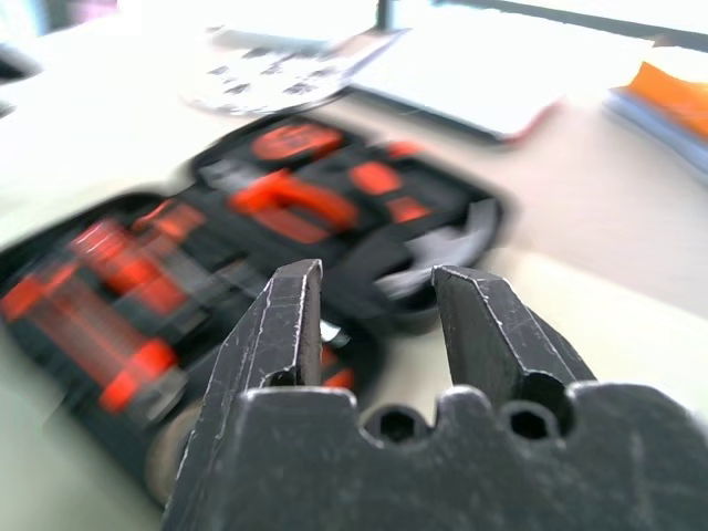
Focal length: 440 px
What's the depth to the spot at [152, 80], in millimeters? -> 522 mm
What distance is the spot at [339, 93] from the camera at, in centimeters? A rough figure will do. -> 50 cm
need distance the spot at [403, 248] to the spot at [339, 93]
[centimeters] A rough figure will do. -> 29 cm
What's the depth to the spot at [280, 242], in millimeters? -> 281 mm
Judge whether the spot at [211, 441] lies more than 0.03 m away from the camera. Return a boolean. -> true
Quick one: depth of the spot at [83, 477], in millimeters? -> 199 mm
